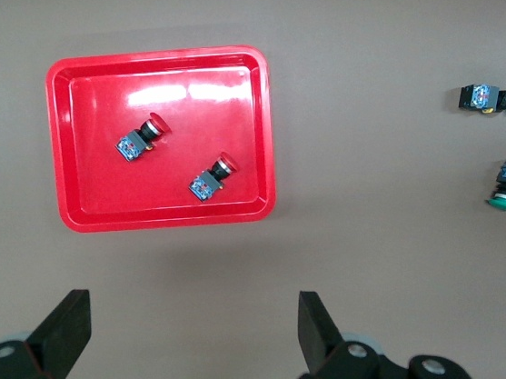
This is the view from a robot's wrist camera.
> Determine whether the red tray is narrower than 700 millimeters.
yes
